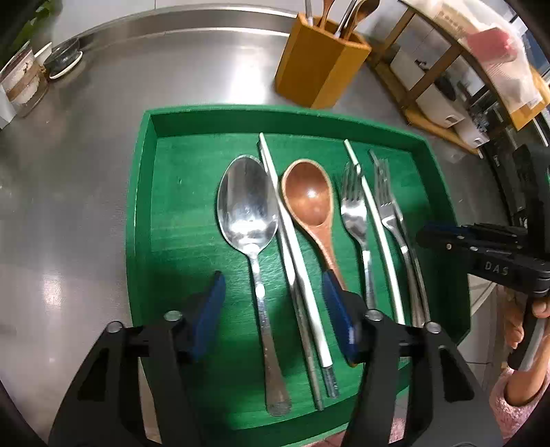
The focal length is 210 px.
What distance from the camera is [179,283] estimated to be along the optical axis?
0.131m

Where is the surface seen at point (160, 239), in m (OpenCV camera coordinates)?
(-0.082, 0.013, 0.136)

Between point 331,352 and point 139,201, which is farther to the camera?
point 331,352

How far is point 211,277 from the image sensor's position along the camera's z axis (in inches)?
5.45

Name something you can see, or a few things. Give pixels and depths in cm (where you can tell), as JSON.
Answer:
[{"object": "wooden spoon", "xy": [311, 203], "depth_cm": 16.4}, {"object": "small dish", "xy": [65, 62]}, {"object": "orange holder", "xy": [320, 62], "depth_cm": 16.4}, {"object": "metal spoon", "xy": [248, 210], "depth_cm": 14.2}, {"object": "green tray", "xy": [141, 193], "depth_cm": 11.9}]

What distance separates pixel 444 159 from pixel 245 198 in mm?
402

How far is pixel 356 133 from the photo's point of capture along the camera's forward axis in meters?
0.200

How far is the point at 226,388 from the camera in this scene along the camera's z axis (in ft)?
0.377

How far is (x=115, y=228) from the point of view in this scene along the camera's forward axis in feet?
0.452

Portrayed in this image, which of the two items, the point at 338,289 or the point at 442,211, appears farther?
the point at 442,211

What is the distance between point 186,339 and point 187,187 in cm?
11.8

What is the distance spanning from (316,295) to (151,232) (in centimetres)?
13.2

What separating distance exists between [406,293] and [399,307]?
0.021 m

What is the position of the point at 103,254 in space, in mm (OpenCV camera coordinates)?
(-140, 27, 129)

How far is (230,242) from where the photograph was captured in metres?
0.143

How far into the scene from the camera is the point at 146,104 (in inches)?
6.99

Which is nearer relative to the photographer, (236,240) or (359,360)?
(359,360)

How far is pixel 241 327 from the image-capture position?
0.133 m
